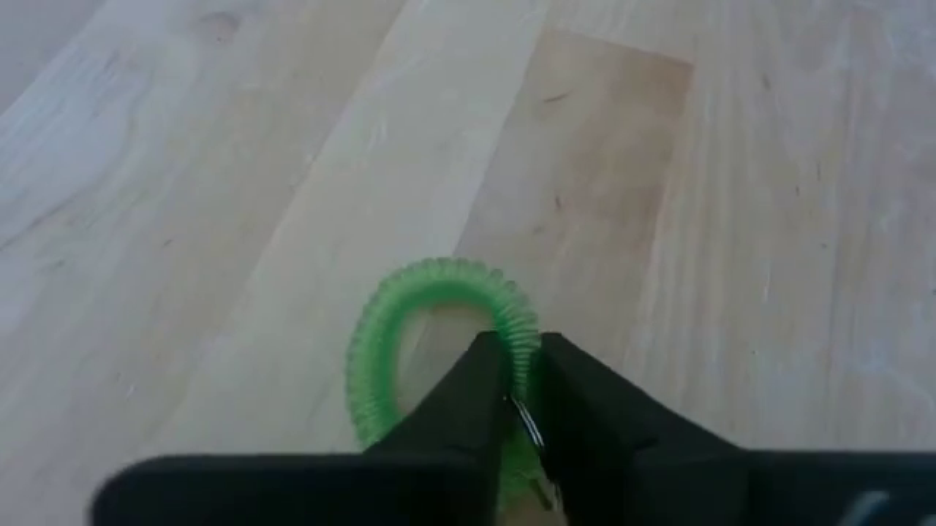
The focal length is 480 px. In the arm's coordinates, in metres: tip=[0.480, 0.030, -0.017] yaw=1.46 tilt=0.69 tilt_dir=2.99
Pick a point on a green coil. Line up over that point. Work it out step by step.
Green coil: pixel (443, 279)
Spot straight below the gripper: (515, 350)
Gap right in the picture ≈ -0.015 m
Gap up in the picture ≈ 0.011 m
Picture right, in the arm's axes = (cos(yaw), sin(yaw)) = (cos(1.46), sin(1.46)) = (0.111, 0.994)
Picture up, in the arm's axes = (-sin(yaw), cos(yaw)) = (-0.994, 0.111)
Move = gap right × picture right + gap up × picture up = -0.015 × (0.111, 0.994) + 0.011 × (-0.994, 0.111) = (-0.013, -0.014) m
New position = tip + move = (0.480, 0.030) + (-0.013, -0.014) = (0.467, 0.016) m
Distance to move = √((-0.013)² + (-0.014)²) = 0.019 m
Lined up before the move (within 0.02 m)? 0.019 < 0.02, so yes
